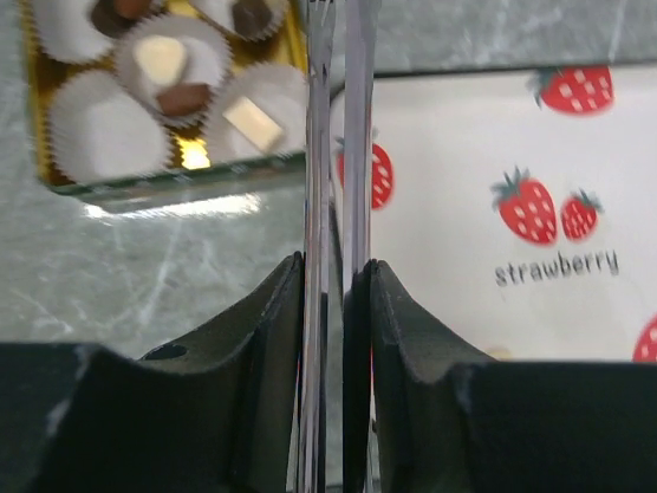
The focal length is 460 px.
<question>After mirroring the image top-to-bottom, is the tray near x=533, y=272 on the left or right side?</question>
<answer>Right.</answer>
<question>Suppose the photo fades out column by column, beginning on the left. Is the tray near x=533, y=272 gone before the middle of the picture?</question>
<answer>No.</answer>
